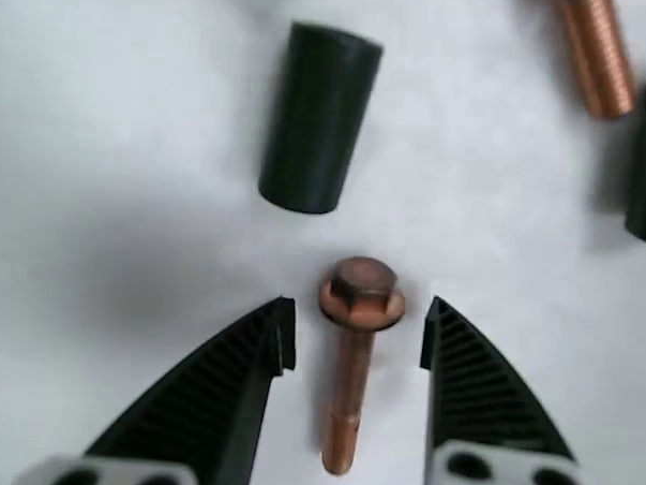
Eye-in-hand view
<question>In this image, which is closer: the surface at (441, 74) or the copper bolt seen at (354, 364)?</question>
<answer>The surface at (441, 74)</answer>
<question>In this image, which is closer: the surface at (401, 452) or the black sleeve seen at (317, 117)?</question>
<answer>The black sleeve seen at (317, 117)</answer>
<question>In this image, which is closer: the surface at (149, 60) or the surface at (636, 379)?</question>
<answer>The surface at (149, 60)</answer>
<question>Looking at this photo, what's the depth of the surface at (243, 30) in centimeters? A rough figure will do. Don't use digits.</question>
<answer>Ten centimetres</answer>
